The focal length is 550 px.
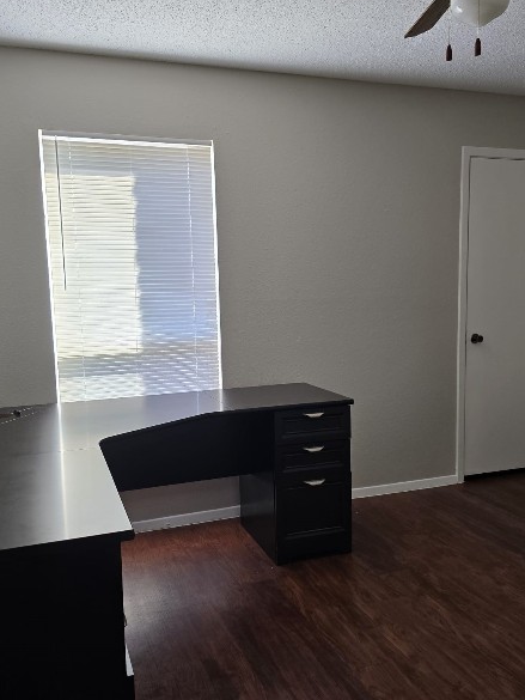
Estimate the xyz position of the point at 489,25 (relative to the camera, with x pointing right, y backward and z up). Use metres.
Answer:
(1.07, -2.65, 1.53)

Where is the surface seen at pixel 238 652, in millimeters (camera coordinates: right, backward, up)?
(-93, -2084, -1156)

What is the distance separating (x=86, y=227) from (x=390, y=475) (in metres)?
2.50

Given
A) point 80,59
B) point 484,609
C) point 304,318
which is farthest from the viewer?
point 304,318

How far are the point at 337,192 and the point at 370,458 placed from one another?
5.71 ft

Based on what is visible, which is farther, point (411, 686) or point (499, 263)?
point (499, 263)

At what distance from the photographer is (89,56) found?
284cm

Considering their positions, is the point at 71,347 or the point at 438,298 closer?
the point at 71,347

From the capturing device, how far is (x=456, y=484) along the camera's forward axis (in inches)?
154

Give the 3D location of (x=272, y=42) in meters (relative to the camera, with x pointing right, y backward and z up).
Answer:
(0.04, -2.76, 1.53)

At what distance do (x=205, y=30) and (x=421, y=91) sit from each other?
5.32ft

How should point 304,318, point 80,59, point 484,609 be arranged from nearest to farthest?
point 484,609, point 80,59, point 304,318

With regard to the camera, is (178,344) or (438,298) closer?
(178,344)

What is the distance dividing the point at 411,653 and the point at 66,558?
1486mm

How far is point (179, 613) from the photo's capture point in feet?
7.72

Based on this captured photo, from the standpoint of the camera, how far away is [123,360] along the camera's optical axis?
10.0 ft

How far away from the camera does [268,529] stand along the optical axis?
9.26 feet

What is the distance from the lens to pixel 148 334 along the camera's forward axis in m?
3.10

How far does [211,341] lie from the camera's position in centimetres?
323

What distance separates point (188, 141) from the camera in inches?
121

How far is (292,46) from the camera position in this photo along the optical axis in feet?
9.24

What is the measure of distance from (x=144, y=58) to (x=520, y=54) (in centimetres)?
204

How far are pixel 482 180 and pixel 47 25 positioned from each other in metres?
2.81
